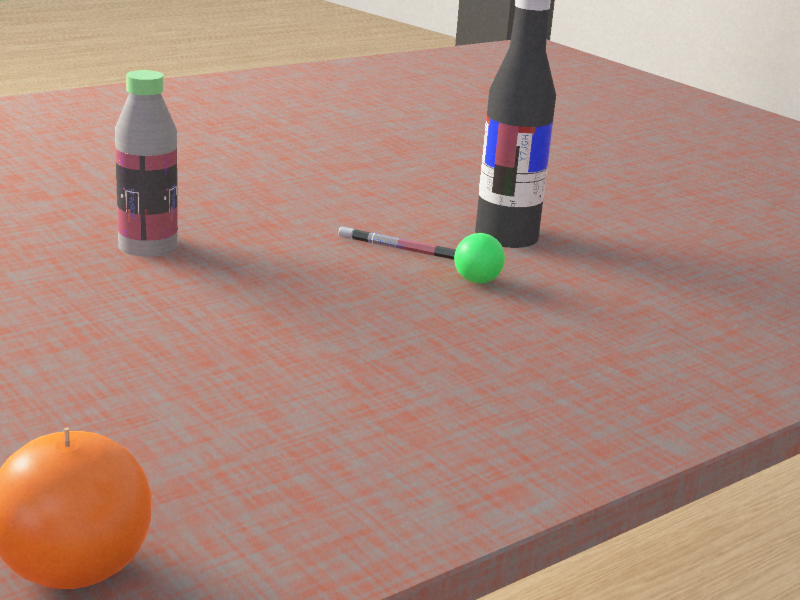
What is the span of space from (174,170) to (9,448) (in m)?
0.34

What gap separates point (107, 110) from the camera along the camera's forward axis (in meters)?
1.43

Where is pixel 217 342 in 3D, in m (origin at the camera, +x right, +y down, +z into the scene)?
(-0.136, 0.032, 0.915)

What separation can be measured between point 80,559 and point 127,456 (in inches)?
2.34

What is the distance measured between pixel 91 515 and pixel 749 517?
1.59 m

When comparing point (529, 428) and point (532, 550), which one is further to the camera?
point (529, 428)

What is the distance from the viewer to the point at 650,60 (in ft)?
14.58

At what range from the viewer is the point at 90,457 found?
0.63 m

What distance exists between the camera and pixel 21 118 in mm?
1379

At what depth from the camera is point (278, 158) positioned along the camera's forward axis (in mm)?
1313

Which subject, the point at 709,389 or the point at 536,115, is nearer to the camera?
the point at 709,389

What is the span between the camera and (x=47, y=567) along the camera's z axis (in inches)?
24.10

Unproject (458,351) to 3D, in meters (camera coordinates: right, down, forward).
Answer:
(0.044, 0.039, 0.929)

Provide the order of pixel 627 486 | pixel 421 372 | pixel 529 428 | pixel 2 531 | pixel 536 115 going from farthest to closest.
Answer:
1. pixel 536 115
2. pixel 421 372
3. pixel 529 428
4. pixel 627 486
5. pixel 2 531

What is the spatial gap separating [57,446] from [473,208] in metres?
0.66

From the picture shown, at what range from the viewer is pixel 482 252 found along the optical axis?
1.02 metres

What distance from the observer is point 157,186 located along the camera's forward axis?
1.03 m
